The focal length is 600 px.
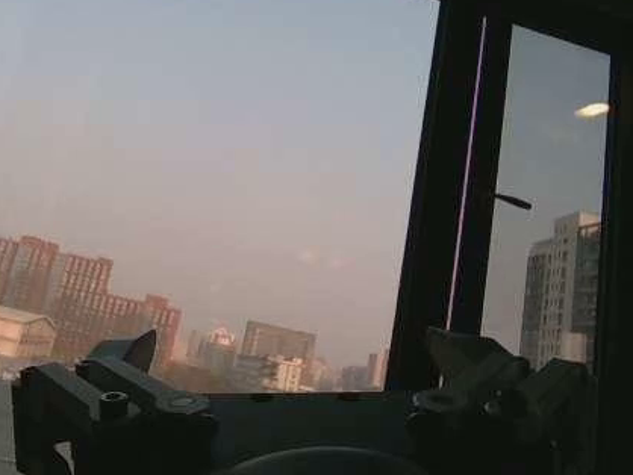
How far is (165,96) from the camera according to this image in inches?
55.47

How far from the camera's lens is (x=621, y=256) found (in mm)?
1637

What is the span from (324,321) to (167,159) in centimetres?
53.3

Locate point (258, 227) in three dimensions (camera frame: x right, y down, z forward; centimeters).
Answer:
(-13.9, -2.4, 141.2)

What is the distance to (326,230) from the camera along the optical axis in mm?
1460

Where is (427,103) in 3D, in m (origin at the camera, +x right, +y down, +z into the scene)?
(0.297, -0.361, 1.611)

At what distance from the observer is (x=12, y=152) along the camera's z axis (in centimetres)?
128.3

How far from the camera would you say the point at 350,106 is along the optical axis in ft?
5.067

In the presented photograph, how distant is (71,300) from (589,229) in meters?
1.335

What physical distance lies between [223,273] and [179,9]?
2.245 feet

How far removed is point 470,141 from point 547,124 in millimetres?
254

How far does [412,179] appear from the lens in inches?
61.21

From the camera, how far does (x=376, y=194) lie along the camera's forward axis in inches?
59.72

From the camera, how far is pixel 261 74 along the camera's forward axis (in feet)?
4.893

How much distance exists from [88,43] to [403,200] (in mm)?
874

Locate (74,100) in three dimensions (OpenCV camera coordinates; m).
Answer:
(-0.570, -0.324, 1.344)

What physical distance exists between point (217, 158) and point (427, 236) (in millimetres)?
560

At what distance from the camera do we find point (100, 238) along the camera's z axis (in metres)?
1.305
